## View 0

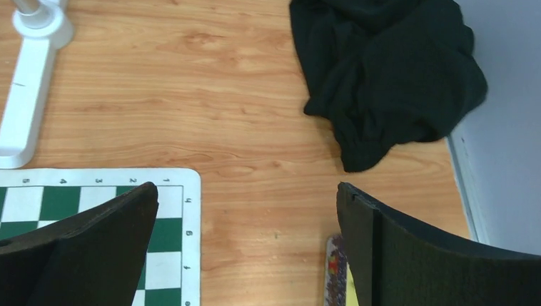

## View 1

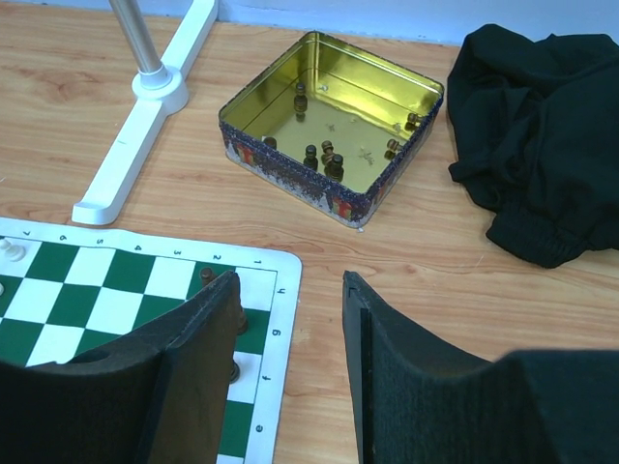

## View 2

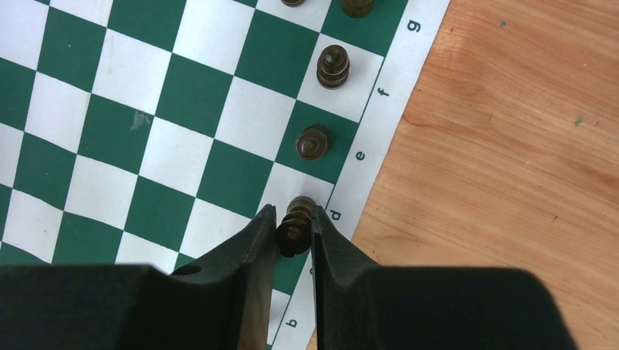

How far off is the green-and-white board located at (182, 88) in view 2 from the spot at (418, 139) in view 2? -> Around 135 millimetres, point to point.
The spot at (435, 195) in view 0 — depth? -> About 428 millimetres.
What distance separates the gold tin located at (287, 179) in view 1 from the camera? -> Approximately 395 millimetres.
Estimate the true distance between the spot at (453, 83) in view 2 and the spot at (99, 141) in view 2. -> 203 millimetres or so.
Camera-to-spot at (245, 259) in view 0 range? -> It's about 349 millimetres away.
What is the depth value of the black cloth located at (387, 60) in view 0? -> About 351 millimetres.
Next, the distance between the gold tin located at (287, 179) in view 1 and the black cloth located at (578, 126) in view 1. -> That's roughly 246 millimetres.
